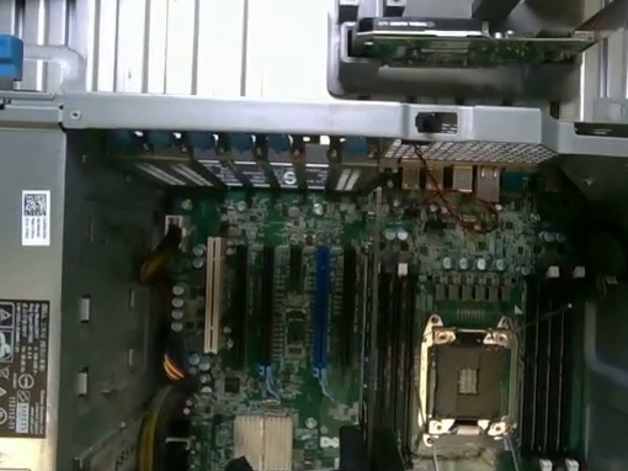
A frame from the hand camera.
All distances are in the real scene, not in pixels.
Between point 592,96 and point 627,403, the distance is 0.25 m.
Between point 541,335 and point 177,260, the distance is 0.29 m.
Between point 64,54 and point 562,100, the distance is 0.37 m.
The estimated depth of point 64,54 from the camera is 0.27 m.
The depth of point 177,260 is 0.37 m.
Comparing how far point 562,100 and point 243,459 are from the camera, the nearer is point 243,459.
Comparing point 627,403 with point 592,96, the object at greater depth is point 592,96.
